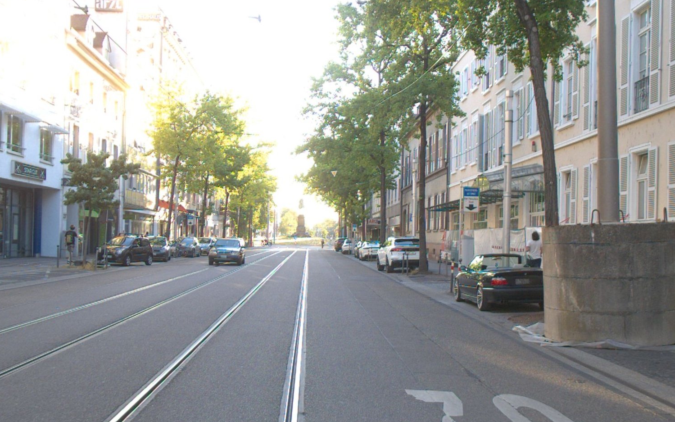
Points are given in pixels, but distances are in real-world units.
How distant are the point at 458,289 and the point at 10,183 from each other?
25.2m

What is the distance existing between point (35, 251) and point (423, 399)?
3625 centimetres

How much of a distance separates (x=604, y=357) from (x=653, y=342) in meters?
1.51

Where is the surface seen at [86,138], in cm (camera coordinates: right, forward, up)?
(-1524, 4378, 423)

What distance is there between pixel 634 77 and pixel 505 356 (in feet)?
47.3

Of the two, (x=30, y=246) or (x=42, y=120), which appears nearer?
(x=42, y=120)

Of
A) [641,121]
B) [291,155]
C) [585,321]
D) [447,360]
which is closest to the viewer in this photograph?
[447,360]

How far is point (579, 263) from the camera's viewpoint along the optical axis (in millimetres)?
11717

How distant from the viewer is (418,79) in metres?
31.9

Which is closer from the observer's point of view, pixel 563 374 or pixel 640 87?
pixel 563 374

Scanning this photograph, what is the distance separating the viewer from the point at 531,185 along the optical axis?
31.4 metres

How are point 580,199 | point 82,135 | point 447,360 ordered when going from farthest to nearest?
point 82,135
point 580,199
point 447,360

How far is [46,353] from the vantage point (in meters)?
8.94

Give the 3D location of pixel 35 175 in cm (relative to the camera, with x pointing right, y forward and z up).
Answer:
(-1485, 3537, 165)

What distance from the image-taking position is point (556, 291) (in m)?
12.1

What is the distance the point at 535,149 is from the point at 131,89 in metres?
32.7

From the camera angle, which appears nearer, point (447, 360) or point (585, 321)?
point (447, 360)

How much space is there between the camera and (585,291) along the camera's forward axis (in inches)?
447

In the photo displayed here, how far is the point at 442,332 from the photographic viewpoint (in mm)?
12261

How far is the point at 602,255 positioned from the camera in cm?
1147

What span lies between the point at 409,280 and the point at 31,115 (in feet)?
66.7

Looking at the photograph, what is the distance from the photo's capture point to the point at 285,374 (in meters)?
8.00

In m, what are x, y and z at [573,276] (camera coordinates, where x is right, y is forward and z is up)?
(3.80, 11.79, -1.01)
